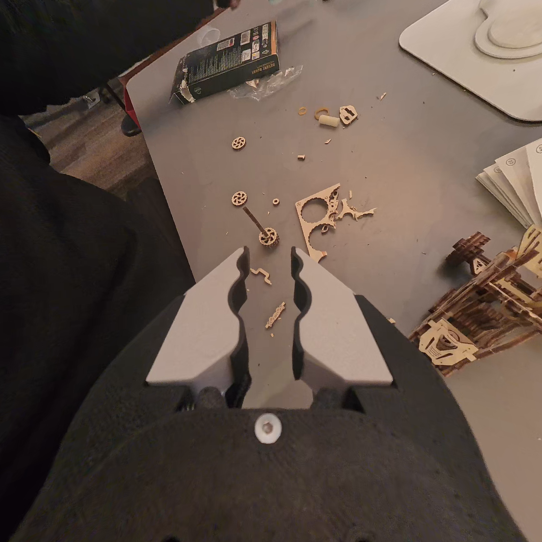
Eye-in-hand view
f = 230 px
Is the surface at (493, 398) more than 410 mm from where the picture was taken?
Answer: no
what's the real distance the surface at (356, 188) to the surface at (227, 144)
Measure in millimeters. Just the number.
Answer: 211
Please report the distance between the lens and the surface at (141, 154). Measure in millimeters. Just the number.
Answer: 1535
